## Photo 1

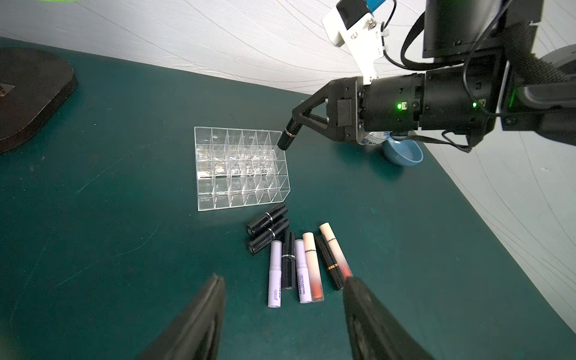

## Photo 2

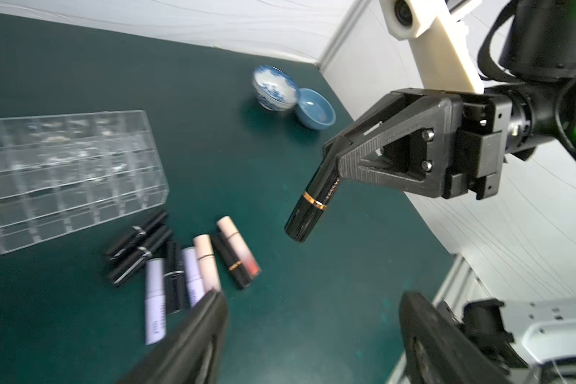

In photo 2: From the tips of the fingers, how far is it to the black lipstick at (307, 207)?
2.8 inches away.
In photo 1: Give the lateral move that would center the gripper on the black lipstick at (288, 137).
0.2 inches to the right, roughly.
